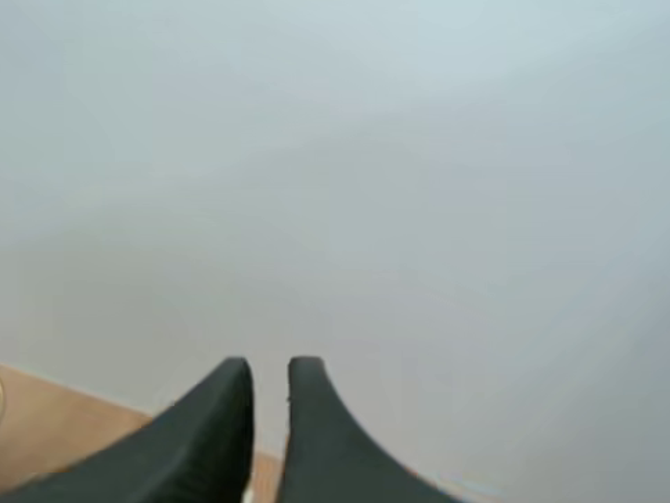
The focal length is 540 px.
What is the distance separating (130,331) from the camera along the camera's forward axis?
0.488 meters

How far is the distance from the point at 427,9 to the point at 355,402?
1.135ft

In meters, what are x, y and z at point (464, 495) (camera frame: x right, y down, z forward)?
(0.122, 0.229, 0.510)

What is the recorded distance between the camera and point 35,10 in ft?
1.420

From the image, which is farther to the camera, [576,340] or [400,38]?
[576,340]

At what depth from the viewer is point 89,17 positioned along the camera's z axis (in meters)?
0.432

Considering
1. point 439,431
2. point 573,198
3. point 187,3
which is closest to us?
point 187,3

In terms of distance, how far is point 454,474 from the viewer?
506 mm

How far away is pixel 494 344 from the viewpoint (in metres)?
0.483

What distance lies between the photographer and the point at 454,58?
1.429ft

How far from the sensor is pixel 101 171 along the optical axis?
460mm

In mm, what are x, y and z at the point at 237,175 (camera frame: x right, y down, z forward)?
(-84, -65, 459)

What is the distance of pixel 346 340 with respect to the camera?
48.5 cm

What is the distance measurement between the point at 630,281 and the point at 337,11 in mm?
343

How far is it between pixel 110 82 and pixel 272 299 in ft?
0.758

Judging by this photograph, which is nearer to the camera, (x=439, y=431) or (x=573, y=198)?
(x=573, y=198)

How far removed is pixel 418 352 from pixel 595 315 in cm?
16.1

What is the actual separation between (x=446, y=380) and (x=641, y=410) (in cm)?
18.2

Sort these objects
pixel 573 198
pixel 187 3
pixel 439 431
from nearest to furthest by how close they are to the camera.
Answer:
pixel 187 3 → pixel 573 198 → pixel 439 431

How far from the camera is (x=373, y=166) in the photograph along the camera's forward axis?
45.5cm

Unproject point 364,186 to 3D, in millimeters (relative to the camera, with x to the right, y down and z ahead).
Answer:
(25, -56, 459)

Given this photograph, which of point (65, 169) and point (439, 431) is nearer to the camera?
point (65, 169)

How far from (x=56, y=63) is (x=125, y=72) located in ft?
0.195
